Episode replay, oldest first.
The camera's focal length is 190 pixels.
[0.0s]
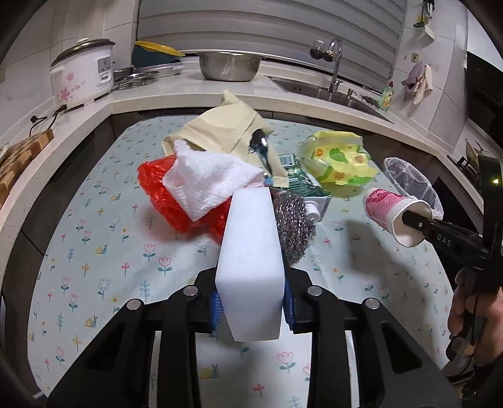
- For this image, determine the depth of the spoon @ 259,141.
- 23.8 cm.
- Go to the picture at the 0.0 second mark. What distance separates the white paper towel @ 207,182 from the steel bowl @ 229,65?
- They're about 59.0 cm apart.
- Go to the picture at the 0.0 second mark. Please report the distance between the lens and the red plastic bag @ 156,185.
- It's 17.0 cm away.
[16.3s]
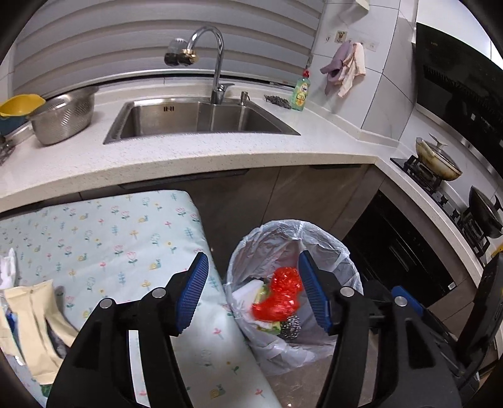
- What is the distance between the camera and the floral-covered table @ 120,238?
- I'd estimate 25.9 cm.
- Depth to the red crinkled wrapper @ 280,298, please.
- Approximately 33.3 cm.
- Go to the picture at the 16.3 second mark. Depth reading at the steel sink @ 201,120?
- I'd estimate 76.0 cm.
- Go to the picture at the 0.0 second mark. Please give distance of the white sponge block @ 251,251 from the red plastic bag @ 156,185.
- Roughly 12.6 cm.
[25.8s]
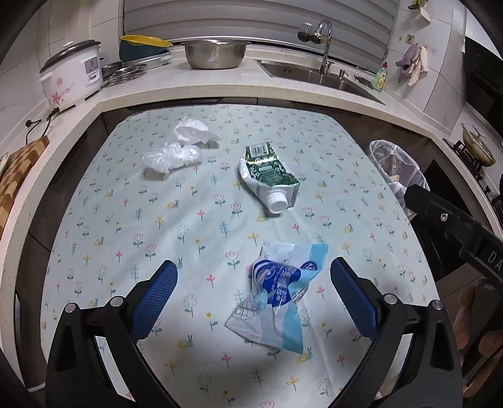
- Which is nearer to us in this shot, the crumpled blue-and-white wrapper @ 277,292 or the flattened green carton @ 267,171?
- The crumpled blue-and-white wrapper is closer.
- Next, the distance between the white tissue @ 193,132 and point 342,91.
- They're about 60.4 cm apart.
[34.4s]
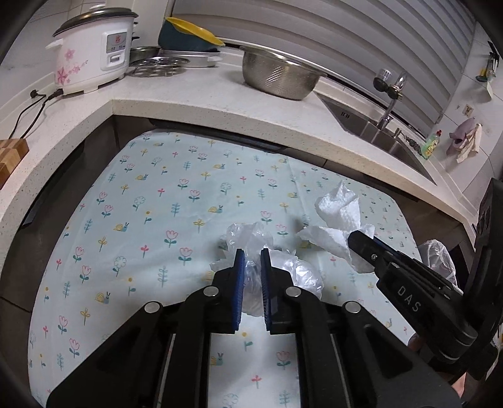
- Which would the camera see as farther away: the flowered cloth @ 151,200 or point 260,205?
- Point 260,205.
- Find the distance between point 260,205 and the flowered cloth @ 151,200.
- Approximately 16.2 cm.
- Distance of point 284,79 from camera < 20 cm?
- No.
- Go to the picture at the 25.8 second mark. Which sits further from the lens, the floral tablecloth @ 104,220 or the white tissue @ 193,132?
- My answer is the white tissue.
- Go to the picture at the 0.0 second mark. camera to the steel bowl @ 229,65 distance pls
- Looks like 54.2 cm.
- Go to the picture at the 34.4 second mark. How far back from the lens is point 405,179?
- 40.6 cm from the camera.
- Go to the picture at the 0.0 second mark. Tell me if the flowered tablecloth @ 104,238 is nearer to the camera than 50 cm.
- Yes.
